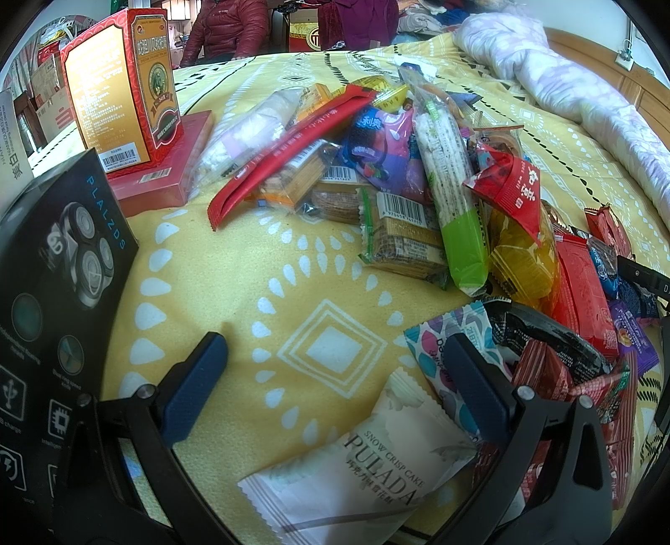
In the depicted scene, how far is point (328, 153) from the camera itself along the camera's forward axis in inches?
6.05

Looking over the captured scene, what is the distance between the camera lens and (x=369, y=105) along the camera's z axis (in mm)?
150

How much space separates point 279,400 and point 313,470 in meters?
0.031

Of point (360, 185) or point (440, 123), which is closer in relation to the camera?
point (440, 123)

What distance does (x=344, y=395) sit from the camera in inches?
3.64

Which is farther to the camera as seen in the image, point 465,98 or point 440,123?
point 465,98

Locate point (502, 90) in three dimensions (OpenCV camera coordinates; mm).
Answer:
(549, -560, 529)

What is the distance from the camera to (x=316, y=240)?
14.1 centimetres

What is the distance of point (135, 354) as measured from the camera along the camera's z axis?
0.285ft

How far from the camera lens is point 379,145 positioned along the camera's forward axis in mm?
148

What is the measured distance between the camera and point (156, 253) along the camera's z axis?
12.7cm

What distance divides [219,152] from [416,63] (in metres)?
0.191

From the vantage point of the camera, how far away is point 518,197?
0.298ft

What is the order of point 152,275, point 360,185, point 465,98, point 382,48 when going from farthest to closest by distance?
point 382,48 → point 465,98 → point 360,185 → point 152,275

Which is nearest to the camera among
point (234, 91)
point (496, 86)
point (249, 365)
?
point (249, 365)

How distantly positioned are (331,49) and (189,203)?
1.462 m

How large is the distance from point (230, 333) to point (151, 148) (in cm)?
17.4

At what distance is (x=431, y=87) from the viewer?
0.125 meters

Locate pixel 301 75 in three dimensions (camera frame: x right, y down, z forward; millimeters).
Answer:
(-60, -396, 422)

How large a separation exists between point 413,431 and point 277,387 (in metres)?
0.055

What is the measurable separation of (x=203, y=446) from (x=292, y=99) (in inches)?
9.02

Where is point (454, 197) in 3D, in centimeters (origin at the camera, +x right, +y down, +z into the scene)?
(5.9, -3.3, 10.8)

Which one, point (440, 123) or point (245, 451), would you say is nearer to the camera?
point (245, 451)
